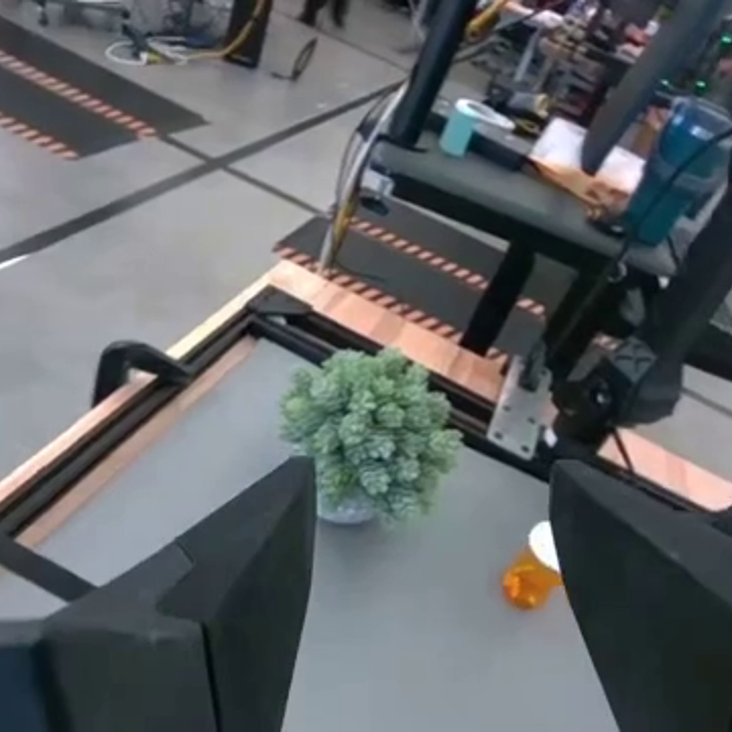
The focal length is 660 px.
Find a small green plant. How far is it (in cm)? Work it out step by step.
Pixel: (362, 409)
Endpoints: (329, 360), (422, 511)
Size in the image = √((422 - 329)² + (511 - 360)²) = 177 px
Real size ≈ 13.5 cm
Distance = focal length × real size / size in the image = 660 × 13.5 / 177 = 50.3 cm
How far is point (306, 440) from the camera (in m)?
0.492
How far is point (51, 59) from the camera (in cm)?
324.3
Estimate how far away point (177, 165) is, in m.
2.836
